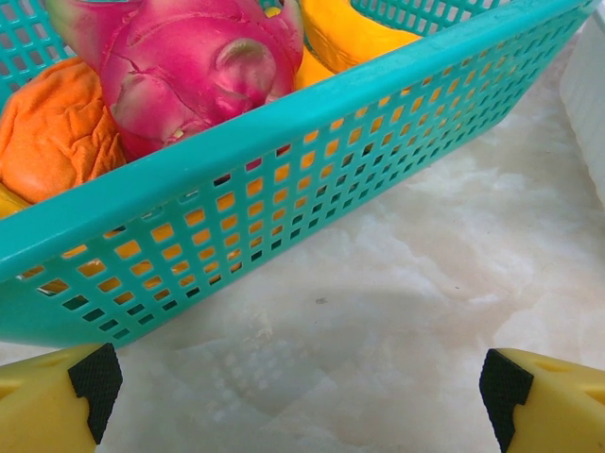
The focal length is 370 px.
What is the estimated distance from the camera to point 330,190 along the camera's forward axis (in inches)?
6.28

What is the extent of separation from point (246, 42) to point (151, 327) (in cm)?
12.7

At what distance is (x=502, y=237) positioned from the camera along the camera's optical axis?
19.3cm

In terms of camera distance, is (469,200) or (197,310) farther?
(469,200)

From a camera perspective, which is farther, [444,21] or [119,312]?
[444,21]

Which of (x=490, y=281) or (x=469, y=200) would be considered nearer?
(x=490, y=281)

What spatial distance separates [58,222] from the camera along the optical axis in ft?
0.24

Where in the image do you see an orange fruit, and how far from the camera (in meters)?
(52, 132), 0.168 meters

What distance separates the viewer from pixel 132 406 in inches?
5.91

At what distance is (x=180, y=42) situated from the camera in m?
0.15

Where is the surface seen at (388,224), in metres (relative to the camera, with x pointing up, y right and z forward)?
(0.003, 0.050, 0.203)

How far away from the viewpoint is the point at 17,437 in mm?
63

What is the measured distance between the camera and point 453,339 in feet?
0.53

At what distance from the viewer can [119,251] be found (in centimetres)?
10.8

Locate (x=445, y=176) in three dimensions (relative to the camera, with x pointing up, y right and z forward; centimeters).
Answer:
(3.2, 9.0, 22.3)

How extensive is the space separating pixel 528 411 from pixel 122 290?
11.5 centimetres

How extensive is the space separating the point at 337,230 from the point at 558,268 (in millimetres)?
109

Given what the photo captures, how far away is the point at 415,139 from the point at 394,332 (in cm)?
9.0

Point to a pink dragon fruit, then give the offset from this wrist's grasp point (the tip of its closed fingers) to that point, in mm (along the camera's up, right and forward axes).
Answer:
(181,65), offset (101, -48, 56)

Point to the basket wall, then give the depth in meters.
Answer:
(285, 189), 0.132 meters
